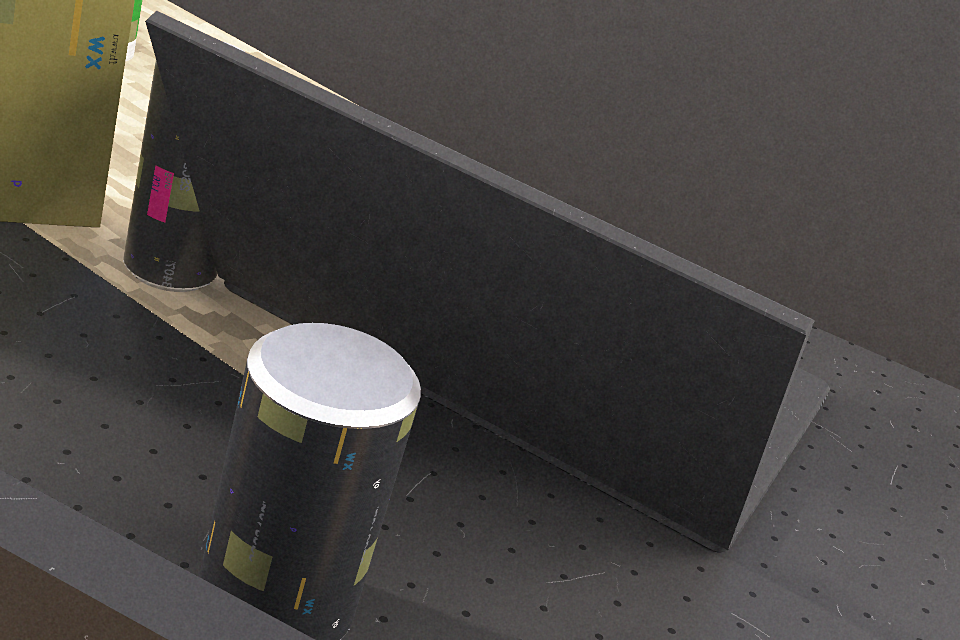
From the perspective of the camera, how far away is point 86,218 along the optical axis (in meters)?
0.78

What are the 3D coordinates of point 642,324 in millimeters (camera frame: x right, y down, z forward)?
(68, 2, 560)

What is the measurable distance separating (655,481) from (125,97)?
0.51 metres

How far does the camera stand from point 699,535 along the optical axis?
673 millimetres

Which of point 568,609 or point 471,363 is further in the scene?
point 471,363

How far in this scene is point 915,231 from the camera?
122.7cm

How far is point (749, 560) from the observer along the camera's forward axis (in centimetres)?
67.8

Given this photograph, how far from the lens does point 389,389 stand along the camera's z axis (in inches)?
19.47

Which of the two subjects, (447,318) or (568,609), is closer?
(568,609)

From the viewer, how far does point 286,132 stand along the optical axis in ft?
1.98

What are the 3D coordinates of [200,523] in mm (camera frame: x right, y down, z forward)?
(-123, 90, 589)

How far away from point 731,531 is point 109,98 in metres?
0.41

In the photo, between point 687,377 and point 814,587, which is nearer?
point 687,377

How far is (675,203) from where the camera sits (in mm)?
1307

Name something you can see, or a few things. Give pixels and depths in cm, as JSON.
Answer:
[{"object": "can", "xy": [310, 473], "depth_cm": 48.3}]

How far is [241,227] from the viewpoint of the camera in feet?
2.29

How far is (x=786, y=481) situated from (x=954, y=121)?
0.56m

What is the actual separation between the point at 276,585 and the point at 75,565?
226 mm
